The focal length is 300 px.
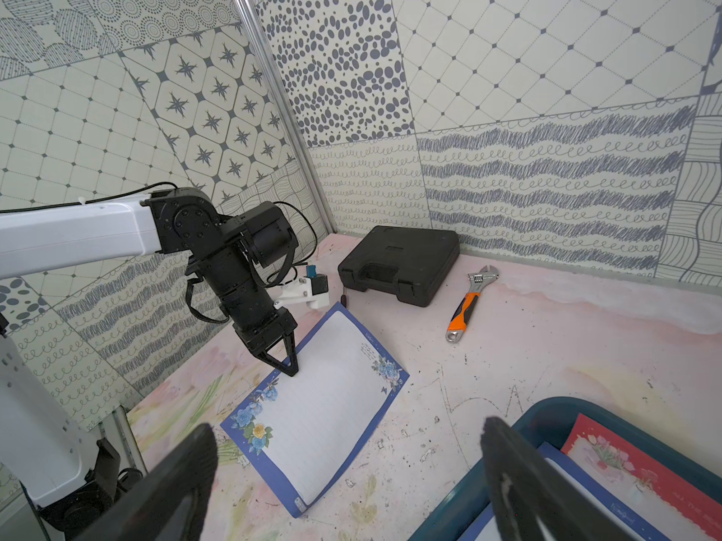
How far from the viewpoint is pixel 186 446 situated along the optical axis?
0.08 metres

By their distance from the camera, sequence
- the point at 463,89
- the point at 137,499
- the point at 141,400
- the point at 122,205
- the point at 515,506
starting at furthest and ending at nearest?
1. the point at 141,400
2. the point at 463,89
3. the point at 122,205
4. the point at 515,506
5. the point at 137,499

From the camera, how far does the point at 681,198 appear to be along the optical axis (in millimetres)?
465

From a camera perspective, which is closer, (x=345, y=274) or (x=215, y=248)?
(x=215, y=248)

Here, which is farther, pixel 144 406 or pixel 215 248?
pixel 144 406

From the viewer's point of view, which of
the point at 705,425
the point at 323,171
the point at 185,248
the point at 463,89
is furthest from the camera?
the point at 323,171

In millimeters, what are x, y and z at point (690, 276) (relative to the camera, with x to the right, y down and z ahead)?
(524, 9, 514)

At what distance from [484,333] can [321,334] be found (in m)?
0.28

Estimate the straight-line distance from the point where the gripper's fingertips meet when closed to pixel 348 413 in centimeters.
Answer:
39.9

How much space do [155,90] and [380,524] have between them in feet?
2.74

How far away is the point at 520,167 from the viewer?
0.57 m

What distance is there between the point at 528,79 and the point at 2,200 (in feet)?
2.94

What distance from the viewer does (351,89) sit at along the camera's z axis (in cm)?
69.3

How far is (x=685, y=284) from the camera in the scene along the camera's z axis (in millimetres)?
518

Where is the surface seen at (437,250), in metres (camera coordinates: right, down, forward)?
(0.159, -0.041, 0.653)

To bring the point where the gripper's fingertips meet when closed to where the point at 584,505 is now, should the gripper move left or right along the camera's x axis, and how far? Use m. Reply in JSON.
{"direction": "right", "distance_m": 0.050}

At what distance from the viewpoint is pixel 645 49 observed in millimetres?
401

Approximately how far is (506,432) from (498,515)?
0.02 m

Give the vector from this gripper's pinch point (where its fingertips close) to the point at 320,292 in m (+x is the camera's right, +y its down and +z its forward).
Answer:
(-0.057, -0.019, 0.354)

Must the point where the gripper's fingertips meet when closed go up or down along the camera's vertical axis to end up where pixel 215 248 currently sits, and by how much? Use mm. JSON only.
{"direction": "up", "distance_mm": 73}

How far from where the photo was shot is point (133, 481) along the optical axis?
502mm

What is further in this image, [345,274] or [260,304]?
[345,274]

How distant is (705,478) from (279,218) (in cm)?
47.8

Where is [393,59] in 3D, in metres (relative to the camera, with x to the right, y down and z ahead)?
(0.063, -0.389, 0.597)

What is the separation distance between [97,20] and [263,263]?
1.925 feet

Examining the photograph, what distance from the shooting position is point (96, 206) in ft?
0.92

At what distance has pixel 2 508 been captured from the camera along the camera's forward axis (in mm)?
541
